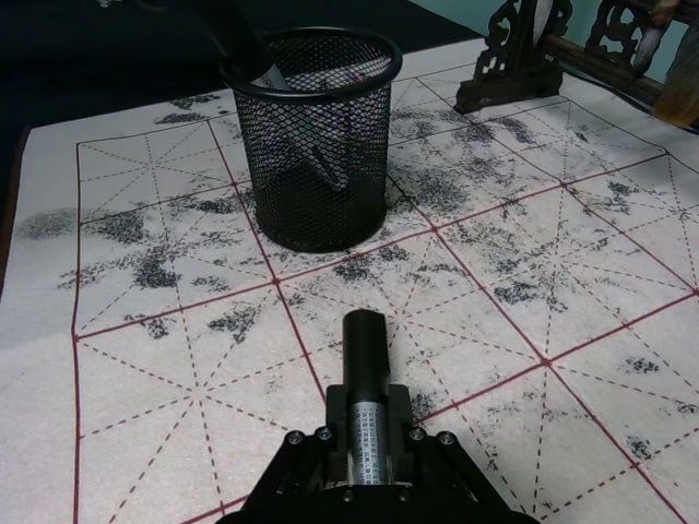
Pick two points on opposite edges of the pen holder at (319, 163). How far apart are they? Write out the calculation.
Physical size ≈ 12.9 cm
Edges: (311, 28), (311, 251)
Apparent size = 251 - 28 = 223 px
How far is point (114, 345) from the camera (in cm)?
21.1
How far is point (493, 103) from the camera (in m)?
0.374
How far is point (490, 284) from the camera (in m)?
0.235
